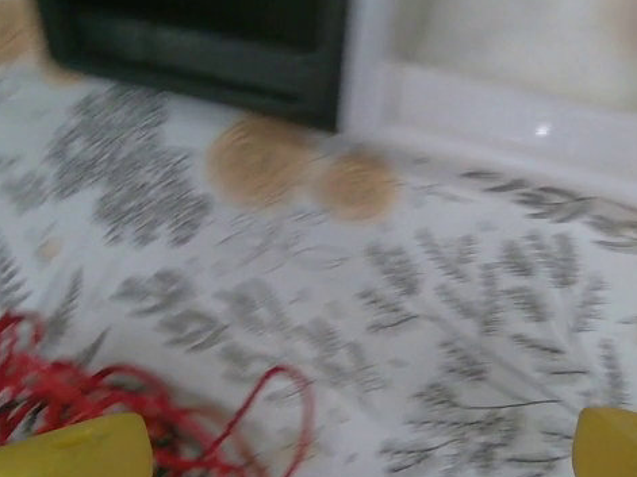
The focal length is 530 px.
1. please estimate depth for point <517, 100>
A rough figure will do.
about 16cm
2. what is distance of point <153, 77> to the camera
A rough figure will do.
about 19cm
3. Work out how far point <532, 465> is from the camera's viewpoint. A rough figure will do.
about 17cm
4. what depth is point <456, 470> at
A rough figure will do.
about 17cm
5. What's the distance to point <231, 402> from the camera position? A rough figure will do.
about 19cm
